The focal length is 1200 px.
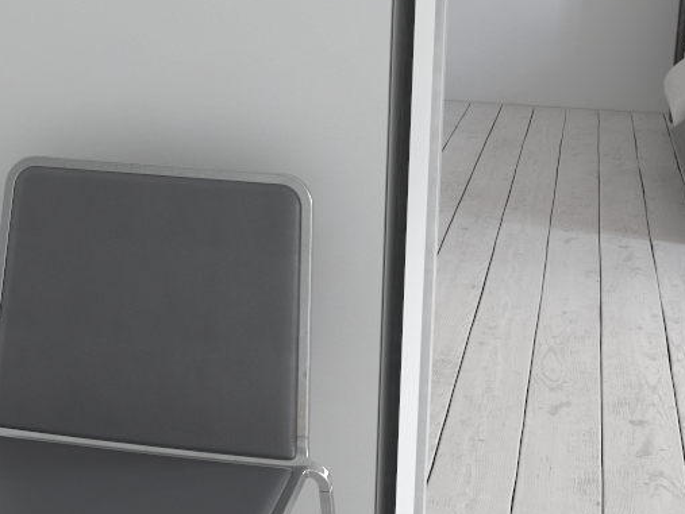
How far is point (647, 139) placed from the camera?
5.72 m

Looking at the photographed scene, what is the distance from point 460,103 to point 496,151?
1.21 metres

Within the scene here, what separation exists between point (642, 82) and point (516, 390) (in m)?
3.91

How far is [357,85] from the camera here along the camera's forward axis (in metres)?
1.59

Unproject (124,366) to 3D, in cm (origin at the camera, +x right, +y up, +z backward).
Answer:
(-28, -14, -158)

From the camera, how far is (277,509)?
4.71ft

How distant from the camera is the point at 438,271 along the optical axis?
3709 mm

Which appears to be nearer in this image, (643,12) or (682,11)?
(682,11)

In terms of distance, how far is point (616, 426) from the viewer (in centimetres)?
269

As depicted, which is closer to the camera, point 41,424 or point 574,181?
point 41,424

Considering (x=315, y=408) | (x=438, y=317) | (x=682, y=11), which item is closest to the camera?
(x=315, y=408)

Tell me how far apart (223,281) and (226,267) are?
0.7 inches

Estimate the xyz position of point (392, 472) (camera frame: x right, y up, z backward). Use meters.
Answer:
(0.08, -0.34, -1.92)

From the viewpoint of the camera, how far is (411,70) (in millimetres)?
1764

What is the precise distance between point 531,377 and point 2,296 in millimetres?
1630

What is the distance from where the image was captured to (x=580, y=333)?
10.6ft

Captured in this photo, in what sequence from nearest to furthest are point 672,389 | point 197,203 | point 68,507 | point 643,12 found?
point 68,507 < point 197,203 < point 672,389 < point 643,12

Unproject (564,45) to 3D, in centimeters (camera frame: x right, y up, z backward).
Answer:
(120, 115, -639)

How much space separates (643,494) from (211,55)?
1.33 metres

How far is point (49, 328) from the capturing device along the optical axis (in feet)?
5.26

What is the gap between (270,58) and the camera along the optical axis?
5.27 feet

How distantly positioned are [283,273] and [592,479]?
117 cm

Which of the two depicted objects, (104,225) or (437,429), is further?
(437,429)
